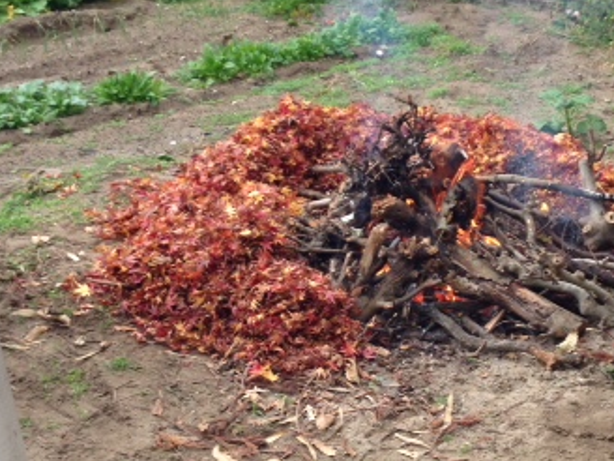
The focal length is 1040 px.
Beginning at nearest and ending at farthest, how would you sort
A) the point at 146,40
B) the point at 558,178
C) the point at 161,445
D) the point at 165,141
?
the point at 161,445 < the point at 558,178 < the point at 165,141 < the point at 146,40

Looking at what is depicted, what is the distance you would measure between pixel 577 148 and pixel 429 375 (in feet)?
6.85

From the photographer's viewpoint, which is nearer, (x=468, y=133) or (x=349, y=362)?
(x=349, y=362)

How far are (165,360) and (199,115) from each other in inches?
150

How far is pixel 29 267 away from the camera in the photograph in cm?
566

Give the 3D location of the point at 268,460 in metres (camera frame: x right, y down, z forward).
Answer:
(-0.15, 0.91, 4.17)

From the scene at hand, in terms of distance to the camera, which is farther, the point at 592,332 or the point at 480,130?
the point at 480,130

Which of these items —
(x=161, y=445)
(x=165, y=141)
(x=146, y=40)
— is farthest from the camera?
(x=146, y=40)

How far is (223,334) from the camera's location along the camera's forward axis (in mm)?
4945

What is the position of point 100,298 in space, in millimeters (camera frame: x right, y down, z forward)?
(-1039, 343, 5323)

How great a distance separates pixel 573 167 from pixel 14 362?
127 inches

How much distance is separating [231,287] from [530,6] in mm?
6684

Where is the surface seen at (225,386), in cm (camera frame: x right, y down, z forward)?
(-36, 69, 467)

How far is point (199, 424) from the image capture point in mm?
4403

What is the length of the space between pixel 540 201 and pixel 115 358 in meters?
2.41

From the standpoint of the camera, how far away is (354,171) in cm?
535

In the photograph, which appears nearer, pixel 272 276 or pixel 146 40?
pixel 272 276

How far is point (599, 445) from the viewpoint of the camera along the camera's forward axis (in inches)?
163

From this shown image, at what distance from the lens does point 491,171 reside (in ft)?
19.3

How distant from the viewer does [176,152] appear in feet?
24.7

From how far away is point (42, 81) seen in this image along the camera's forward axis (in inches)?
351

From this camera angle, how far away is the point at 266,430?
435cm

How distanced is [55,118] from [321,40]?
108 inches
